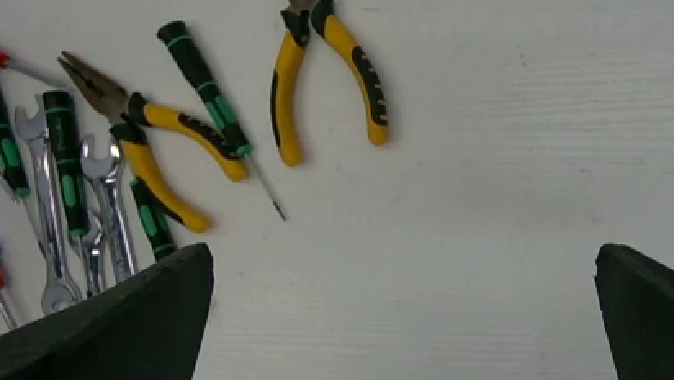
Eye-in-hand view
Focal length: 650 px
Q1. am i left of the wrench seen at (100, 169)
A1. no

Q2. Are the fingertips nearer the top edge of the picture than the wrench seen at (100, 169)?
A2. no

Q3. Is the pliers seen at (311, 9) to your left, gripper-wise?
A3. yes

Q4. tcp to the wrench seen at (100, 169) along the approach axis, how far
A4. 0.203 meters

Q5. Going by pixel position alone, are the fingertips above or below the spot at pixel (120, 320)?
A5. above

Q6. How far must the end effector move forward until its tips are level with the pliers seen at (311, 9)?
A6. 0.247 meters

